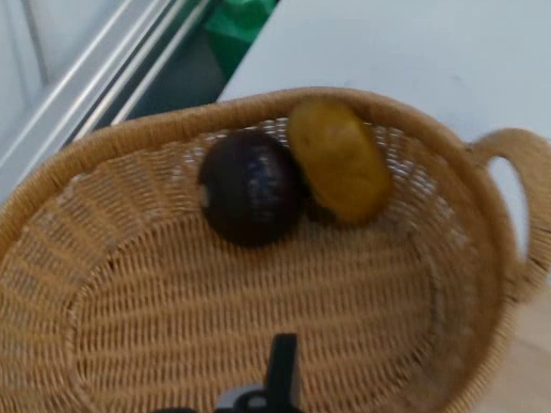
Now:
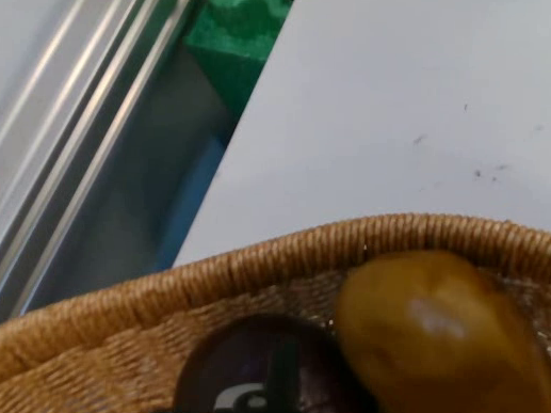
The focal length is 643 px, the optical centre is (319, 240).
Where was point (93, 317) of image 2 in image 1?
[160, 126]
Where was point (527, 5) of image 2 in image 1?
[421, 13]
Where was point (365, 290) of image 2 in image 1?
[301, 113]
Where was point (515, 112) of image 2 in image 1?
[405, 70]
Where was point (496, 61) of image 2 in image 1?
[399, 42]
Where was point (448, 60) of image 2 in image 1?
[371, 39]
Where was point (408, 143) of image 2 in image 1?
[342, 83]
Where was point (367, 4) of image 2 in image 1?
[327, 4]
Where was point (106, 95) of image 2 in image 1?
[150, 49]
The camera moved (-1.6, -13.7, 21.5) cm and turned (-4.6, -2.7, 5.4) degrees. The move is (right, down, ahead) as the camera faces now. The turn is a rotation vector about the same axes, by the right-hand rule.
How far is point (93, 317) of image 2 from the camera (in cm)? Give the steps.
Match in image 1: (160, 126)
Lens distortion: small
Without the rotation = (160, 126) rotated by (4.6, 2.7, -5.4) degrees = (177, 88)
Shift in y = 88 - 317 = -229 px
Pixels from centre = 88 - 240 = -152 px
Depth = (focal length * move down - pixels from centre * move ahead) / shift = (643 * (-13.7) - (-152) * 21.5) / (-229) = (-8809.1 - (-3268)) / (-229) = -5541.1 / (-229) = 24.2 cm
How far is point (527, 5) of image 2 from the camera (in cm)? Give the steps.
Match in image 1: (421, 13)
Lens distortion: small
Without the rotation = (421, 13) rotated by (4.6, 2.7, -5.4) degrees = (431, -59)
Shift in x = 431 - 527 = -96 px
Pixels from centre = 431 - 319 = 112 px
Depth = (focal length * move right - pixels from centre * move ahead) / shift = (643 * (-1.6) - 112 * 21.5) / (-96) = (-1028.8 - 2408) / (-96) = -3436.8 / (-96) = 35.8 cm
